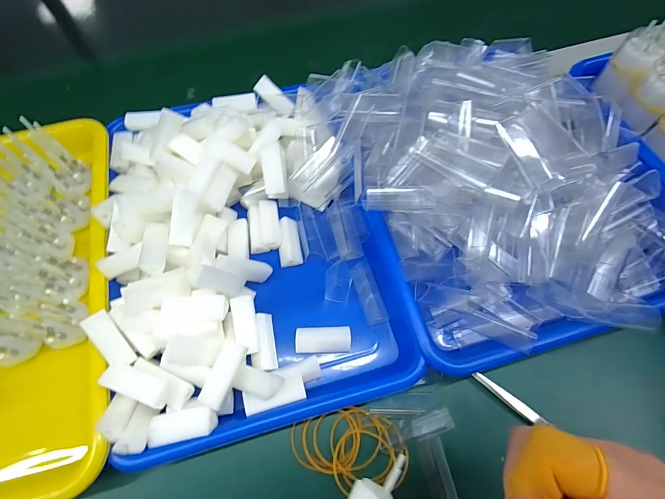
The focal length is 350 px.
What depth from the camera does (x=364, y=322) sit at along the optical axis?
30.5cm

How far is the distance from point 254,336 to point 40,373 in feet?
0.691

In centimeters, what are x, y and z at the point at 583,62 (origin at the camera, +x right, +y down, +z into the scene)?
(26.5, -19.7, 36.6)

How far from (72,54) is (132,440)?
1.387 m

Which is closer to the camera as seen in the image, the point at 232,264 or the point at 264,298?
the point at 232,264

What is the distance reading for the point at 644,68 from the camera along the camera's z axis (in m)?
0.319

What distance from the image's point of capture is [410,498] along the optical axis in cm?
25.5

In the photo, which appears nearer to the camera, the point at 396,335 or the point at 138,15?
the point at 396,335

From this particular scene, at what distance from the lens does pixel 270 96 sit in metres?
0.375

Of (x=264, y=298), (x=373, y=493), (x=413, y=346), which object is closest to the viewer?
(x=373, y=493)

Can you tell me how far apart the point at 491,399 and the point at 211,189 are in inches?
11.48

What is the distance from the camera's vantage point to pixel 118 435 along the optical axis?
23.4 cm

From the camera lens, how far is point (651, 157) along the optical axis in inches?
12.43

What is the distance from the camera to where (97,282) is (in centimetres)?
28.3

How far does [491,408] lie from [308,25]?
5.457 feet

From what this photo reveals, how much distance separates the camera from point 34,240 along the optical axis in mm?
307

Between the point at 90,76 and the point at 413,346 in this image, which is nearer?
the point at 413,346

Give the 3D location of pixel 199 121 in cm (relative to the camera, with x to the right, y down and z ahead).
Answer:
(-12.3, -11.8, 32.1)

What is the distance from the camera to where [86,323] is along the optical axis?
25.0cm

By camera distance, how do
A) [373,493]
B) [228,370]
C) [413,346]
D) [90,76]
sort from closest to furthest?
[373,493]
[228,370]
[413,346]
[90,76]

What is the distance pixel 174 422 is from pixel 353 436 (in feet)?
0.441

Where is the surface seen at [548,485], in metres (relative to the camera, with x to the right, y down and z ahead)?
(0.086, 0.094, 0.138)

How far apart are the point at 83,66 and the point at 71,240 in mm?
1194
